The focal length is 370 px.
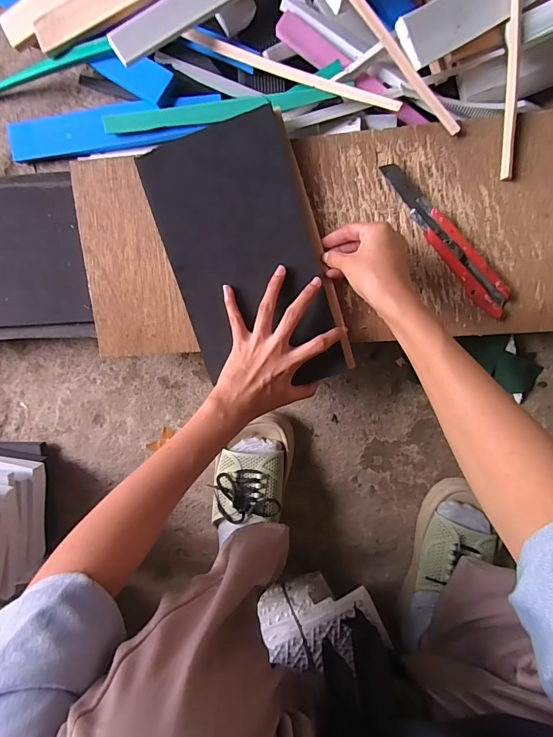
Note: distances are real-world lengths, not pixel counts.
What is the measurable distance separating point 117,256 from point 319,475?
39.2cm

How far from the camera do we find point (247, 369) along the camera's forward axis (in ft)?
1.256

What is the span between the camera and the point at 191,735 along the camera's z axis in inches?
6.26

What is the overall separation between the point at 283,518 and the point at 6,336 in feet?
1.457

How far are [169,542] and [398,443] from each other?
1.237 ft

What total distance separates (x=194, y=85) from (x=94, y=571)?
48.9 centimetres

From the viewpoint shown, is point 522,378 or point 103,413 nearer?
point 522,378

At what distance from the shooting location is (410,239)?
41.0 centimetres

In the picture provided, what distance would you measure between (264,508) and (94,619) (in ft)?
0.788

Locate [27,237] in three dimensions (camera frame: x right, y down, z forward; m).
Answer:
(-0.299, -0.158, 0.445)

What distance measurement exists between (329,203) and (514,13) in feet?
0.796

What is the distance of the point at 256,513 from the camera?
1.520 feet

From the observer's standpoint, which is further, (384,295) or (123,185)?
(123,185)

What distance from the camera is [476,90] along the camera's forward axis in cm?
40.2

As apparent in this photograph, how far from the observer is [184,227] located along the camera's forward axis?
39.7 cm

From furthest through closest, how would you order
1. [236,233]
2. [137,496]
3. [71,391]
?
[71,391], [236,233], [137,496]

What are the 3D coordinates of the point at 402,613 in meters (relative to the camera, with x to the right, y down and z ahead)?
(0.178, 0.346, 0.524)

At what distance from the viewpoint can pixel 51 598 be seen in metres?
0.251

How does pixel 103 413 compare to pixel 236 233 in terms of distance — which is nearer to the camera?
pixel 236 233

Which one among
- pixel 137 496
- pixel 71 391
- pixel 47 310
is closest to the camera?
pixel 137 496

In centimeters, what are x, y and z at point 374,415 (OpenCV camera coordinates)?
(13.6, 6.6, 51.3)

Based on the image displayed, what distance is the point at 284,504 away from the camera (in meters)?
0.535

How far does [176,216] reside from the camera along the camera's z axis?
39.5 centimetres
